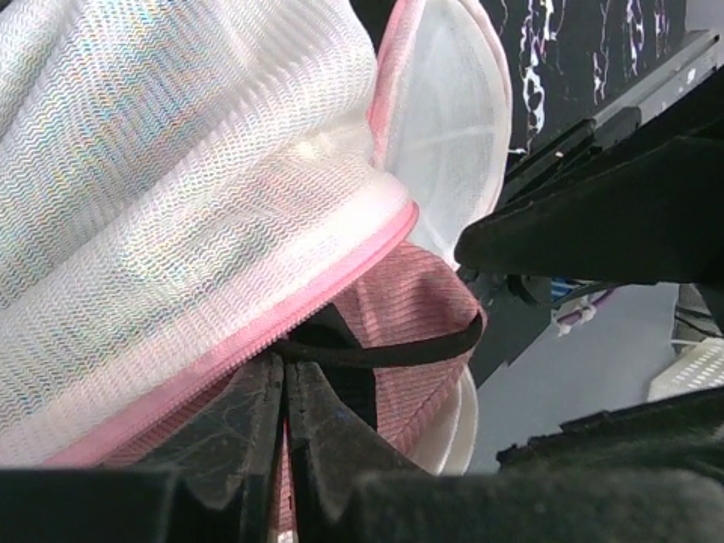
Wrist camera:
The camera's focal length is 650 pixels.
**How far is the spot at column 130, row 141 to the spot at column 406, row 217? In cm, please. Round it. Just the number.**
6

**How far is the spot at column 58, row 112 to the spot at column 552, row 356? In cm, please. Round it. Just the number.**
45

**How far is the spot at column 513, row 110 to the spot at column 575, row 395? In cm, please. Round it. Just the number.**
28

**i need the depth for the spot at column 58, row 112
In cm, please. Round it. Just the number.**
13

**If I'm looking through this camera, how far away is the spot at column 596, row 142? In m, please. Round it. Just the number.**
0.49

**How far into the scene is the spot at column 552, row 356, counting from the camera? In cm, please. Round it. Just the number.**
52

